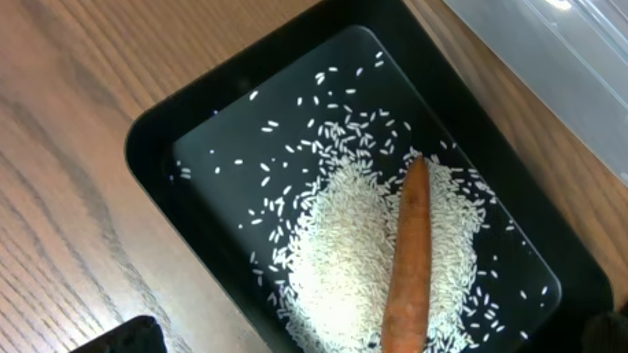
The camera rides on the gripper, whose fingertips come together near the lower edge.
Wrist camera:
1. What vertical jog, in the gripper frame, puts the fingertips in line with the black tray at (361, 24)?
Up 1.4 in
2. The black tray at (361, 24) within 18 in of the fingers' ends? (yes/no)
Yes
